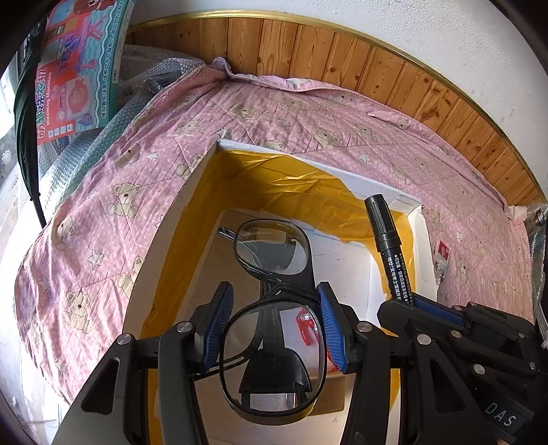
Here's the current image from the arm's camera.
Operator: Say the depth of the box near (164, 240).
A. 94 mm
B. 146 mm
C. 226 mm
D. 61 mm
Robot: B. 146 mm
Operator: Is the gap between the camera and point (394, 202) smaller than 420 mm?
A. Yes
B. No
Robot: A. Yes
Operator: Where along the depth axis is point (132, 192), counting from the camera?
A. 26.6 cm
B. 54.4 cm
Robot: A. 26.6 cm
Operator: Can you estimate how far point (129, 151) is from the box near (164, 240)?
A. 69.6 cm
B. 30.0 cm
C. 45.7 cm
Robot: B. 30.0 cm
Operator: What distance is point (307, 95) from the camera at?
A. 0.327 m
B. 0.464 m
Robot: B. 0.464 m
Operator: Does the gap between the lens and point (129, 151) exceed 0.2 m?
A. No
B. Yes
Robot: B. Yes
